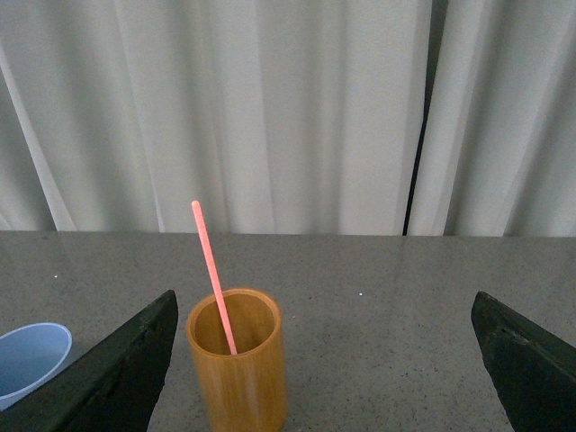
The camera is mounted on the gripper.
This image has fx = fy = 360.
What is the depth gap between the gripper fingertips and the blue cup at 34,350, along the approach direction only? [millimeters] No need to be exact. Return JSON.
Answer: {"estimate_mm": 151}
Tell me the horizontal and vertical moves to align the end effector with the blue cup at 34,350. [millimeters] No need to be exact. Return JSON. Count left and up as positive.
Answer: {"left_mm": 247, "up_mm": -203}
